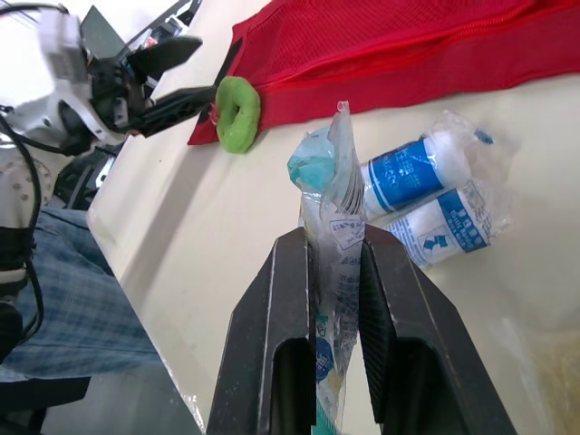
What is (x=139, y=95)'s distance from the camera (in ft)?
1.068

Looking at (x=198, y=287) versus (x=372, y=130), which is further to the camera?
(x=198, y=287)

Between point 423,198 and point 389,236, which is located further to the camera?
point 423,198

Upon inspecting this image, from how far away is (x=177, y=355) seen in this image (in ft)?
0.946

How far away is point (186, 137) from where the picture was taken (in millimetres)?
423

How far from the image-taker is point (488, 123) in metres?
0.177

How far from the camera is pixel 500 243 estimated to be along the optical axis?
0.155 m

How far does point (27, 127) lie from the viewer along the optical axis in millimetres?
310

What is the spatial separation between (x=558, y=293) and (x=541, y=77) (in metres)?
0.100

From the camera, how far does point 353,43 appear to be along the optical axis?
0.256 meters

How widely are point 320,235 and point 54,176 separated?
1.161 ft

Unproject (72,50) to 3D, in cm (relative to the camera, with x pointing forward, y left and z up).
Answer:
(26.6, 17.0, 12.8)

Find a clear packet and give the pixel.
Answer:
(328, 185)

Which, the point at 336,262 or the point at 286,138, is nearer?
the point at 336,262

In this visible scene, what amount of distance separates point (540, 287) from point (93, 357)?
809mm

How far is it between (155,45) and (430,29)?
0.828 ft

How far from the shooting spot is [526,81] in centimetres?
16.8

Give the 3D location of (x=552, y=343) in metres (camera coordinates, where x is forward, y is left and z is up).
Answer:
(0.130, -0.096, -0.047)
